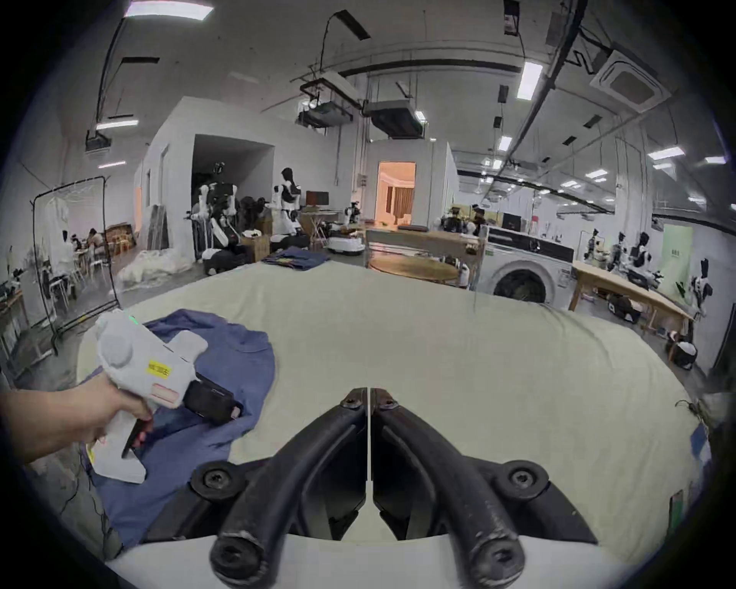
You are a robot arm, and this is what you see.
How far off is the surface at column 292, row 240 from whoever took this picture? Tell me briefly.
Looks like 3372 mm.
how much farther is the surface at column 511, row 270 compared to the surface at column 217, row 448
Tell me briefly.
Roughly 901 mm.
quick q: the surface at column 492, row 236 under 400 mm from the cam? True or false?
false
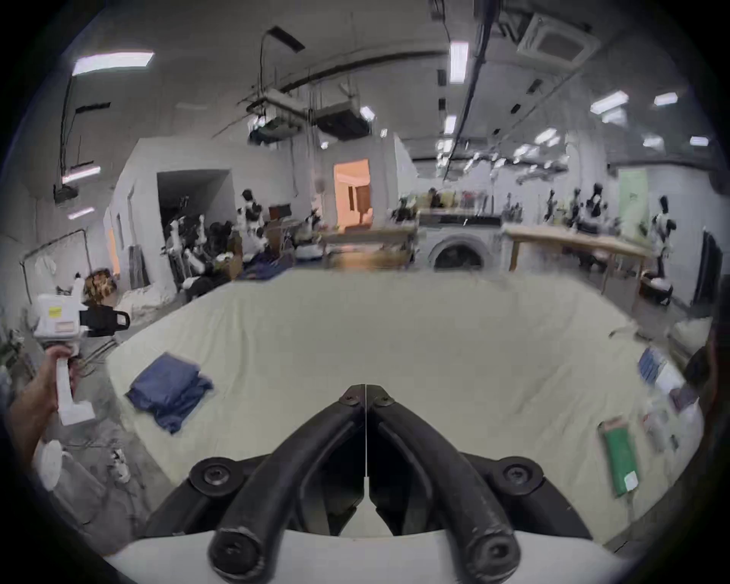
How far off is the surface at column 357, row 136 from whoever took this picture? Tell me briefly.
Looks like 5255 mm.
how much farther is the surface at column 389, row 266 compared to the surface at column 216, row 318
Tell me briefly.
Roughly 1026 mm.
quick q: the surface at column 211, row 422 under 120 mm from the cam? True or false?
false
